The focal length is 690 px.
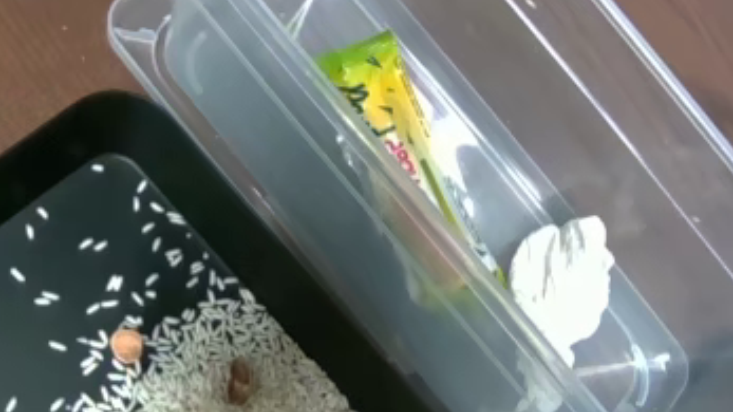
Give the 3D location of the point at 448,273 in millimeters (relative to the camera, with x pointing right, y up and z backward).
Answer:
(28, -24, -244)

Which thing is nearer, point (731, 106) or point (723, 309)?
point (723, 309)

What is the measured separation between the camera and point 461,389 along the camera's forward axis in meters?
0.307

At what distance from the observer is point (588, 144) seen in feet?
1.175

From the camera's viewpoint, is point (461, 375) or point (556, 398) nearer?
point (556, 398)

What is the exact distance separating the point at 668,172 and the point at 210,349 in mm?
223

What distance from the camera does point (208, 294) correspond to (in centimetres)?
29.4

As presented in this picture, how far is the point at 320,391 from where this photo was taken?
0.302 meters

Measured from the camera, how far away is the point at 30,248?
10.55 inches

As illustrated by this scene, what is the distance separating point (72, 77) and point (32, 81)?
0.018 metres

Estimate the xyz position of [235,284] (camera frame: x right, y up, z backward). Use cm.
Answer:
(-5.9, -3.5, -30.1)

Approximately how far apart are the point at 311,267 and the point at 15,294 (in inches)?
5.12

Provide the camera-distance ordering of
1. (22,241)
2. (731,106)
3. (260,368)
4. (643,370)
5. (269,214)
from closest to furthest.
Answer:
(22,241), (260,368), (269,214), (643,370), (731,106)

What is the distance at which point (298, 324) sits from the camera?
0.988ft

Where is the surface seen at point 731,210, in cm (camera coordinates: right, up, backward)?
(15.9, -0.3, -32.6)

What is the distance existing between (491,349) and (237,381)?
10.6 centimetres

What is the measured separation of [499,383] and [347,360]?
0.211 ft

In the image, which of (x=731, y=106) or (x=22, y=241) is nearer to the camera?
(x=22, y=241)

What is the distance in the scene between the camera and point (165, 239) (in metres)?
0.294

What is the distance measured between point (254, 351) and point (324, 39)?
17.2 centimetres

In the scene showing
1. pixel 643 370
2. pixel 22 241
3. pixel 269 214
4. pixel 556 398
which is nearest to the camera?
pixel 556 398

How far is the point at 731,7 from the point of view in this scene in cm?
55.1

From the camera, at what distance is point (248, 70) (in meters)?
0.273
